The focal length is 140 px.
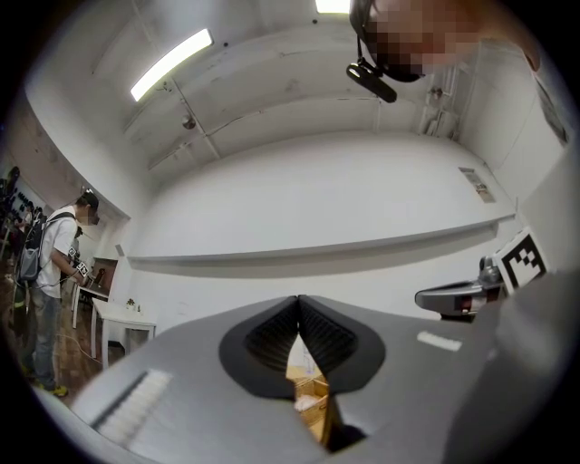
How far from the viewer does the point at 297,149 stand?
4.778 feet

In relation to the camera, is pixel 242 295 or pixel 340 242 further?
pixel 242 295

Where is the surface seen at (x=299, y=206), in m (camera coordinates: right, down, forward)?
(0.054, -0.186, 1.009)

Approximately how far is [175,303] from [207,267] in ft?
1.687

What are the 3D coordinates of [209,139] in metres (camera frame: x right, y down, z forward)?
(-1.158, -1.292, 1.525)

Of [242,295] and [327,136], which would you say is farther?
[327,136]

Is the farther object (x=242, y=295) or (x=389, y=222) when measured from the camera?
(x=242, y=295)

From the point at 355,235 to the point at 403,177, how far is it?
781 millimetres

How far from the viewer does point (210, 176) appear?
63.31 inches

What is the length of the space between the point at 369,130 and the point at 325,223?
1637 millimetres

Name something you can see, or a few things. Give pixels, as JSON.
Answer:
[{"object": "backpack", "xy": [32, 256]}, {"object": "box", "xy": [312, 403]}]

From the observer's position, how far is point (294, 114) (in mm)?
1365

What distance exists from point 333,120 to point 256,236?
5.554 feet

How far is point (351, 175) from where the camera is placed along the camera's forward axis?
1071mm

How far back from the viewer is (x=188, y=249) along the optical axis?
40.92 inches

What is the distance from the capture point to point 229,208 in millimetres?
1167

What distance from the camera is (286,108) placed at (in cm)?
129.3

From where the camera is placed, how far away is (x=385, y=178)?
97.9 centimetres
